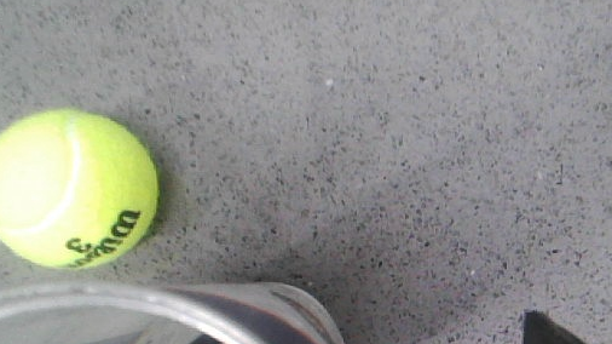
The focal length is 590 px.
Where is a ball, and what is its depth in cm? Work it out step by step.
Pixel: (71, 187)
Opposite edges: (76, 109), (76, 268)
Span in the image = 268 - 109 = 159 px
True span ≈ 6.6 cm
Depth = focal length * true span / span in the image = 590 * 6.6 / 159 = 24.5 cm
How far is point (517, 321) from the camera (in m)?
0.293
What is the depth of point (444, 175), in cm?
30.5
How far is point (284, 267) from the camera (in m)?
0.292
